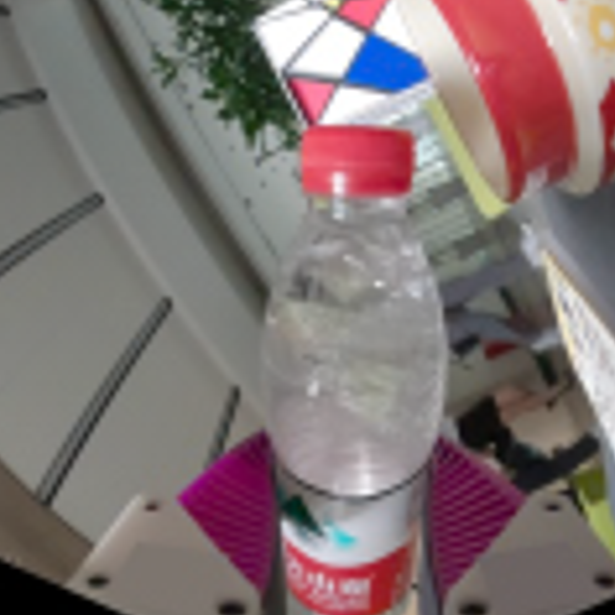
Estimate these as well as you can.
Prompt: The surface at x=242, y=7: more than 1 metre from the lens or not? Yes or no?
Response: Yes.

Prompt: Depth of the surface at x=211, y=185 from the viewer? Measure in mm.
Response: The depth is 5710 millimetres.

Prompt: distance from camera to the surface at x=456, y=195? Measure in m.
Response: The surface at x=456, y=195 sits about 5.802 metres away.

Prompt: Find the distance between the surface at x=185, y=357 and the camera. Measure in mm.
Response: Somewhere near 4186 millimetres.

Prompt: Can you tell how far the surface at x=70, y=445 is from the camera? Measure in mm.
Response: It's about 2571 millimetres away.

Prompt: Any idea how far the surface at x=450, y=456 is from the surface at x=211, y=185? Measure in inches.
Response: About 234.4 inches apart.

